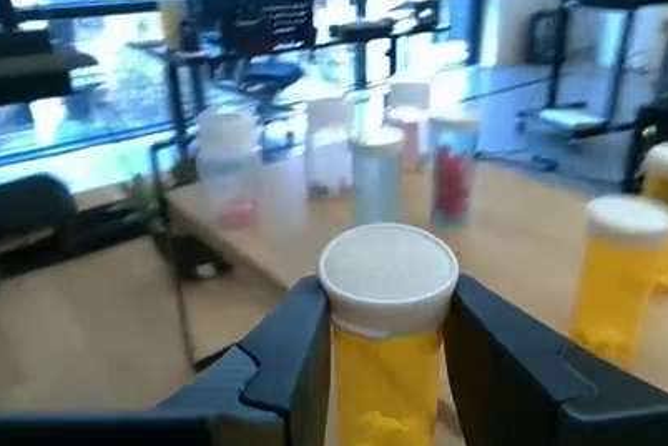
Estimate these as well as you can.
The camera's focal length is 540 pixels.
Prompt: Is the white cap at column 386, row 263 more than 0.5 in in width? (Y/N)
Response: Y.

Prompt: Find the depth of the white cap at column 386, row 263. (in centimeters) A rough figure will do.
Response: Approx. 10 cm.

